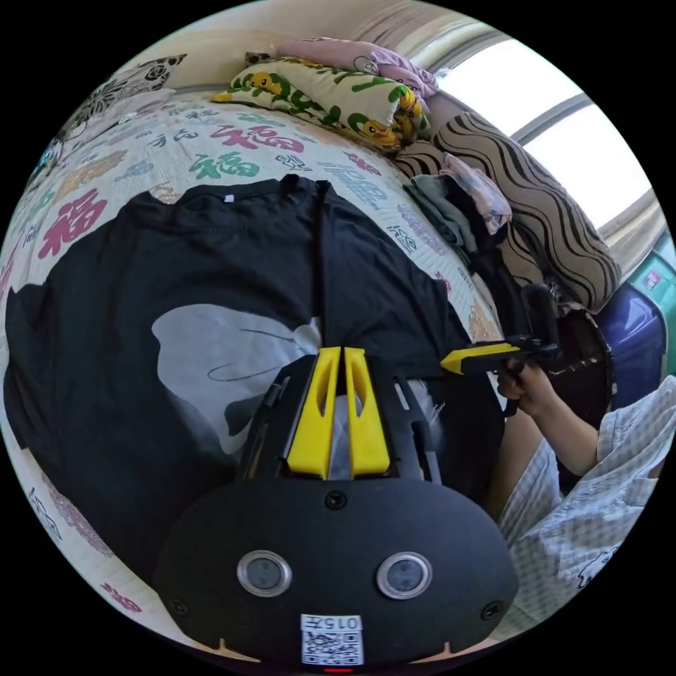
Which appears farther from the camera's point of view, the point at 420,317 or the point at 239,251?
the point at 420,317

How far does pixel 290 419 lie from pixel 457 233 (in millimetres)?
572

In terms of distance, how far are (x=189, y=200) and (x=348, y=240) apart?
0.178m

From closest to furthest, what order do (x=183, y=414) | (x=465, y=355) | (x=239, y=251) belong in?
(x=183, y=414) < (x=239, y=251) < (x=465, y=355)

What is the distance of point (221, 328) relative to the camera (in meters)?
0.123

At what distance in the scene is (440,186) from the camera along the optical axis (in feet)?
1.382

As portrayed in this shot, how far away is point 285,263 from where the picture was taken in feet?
0.526

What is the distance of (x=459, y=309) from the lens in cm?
31.4

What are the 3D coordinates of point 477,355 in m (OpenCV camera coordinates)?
(0.144, 0.013, 0.181)

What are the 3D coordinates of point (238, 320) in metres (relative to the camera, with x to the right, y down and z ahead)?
(-0.074, -0.017, 0.130)

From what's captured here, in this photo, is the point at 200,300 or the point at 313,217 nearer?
the point at 200,300

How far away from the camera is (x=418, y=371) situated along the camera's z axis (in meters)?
0.195

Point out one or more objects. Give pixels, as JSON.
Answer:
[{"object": "pillows", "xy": [330, 91]}, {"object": "printed quilt", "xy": [232, 151]}]

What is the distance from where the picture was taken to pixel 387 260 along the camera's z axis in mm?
233

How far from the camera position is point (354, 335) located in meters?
0.172

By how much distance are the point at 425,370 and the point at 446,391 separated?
45mm

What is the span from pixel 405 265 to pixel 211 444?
0.940 ft

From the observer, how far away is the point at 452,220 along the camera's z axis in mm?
425
